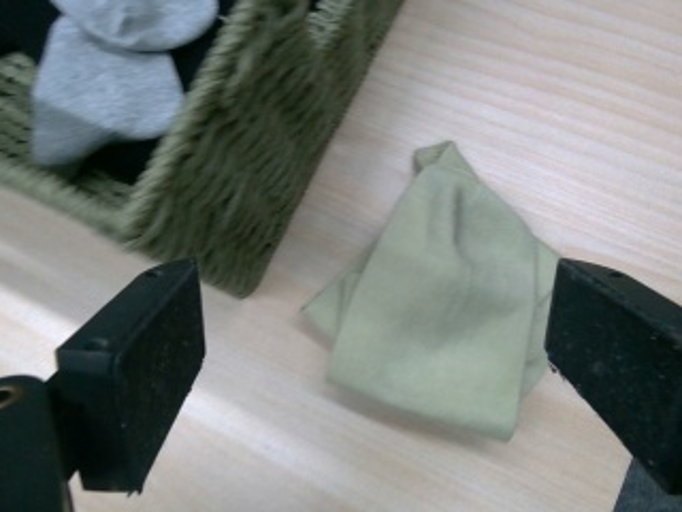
The point at (x=271, y=154) appears at a camera distance of 17.2 centimetres.
Measured in 3D, the distance from the point at (x=90, y=118) to the olive cloth at pixel (x=442, y=293) is 19.0 centimetres.
The depth of the point at (x=676, y=135) is 22.2 centimetres.
The estimated depth of the olive cloth at pixel (x=442, y=293) from the camera is 21.1 centimetres.
